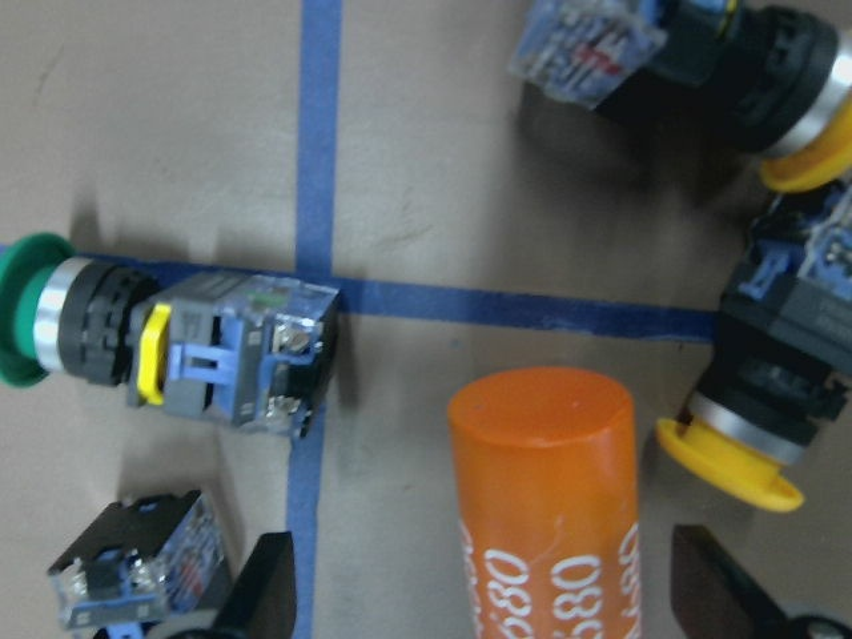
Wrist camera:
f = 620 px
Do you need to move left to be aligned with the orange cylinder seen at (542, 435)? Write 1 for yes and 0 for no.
0
